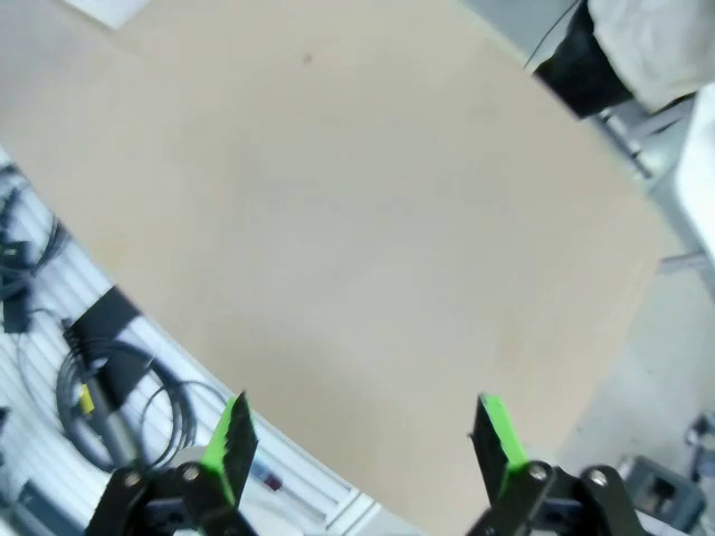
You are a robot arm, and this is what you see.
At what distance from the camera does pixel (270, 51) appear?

Approx. 44.4 cm

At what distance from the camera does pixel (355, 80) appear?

Approx. 46.0 cm

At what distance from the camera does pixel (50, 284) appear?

Approx. 49.8 cm

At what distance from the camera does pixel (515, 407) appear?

Approx. 46.9 cm

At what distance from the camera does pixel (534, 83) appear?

Approx. 51.2 cm

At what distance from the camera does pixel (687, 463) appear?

Approx. 158.5 cm

